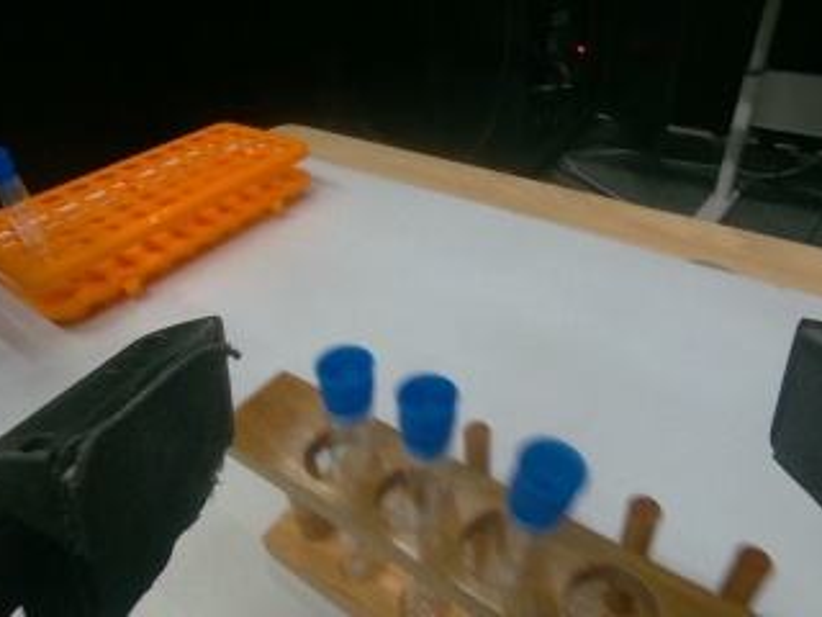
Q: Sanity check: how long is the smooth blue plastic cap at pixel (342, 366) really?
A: 22 mm
